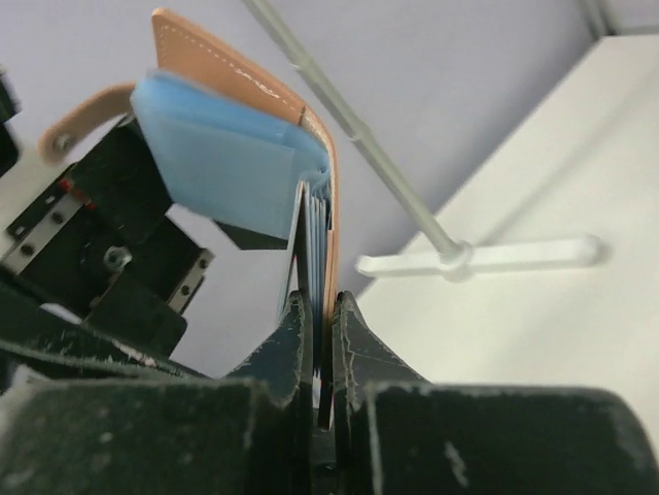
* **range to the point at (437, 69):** 68.9 centimeters
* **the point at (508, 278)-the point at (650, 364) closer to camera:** The point at (650, 364)
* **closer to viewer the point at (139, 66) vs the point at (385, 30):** The point at (139, 66)
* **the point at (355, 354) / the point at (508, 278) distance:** 53.2 centimeters
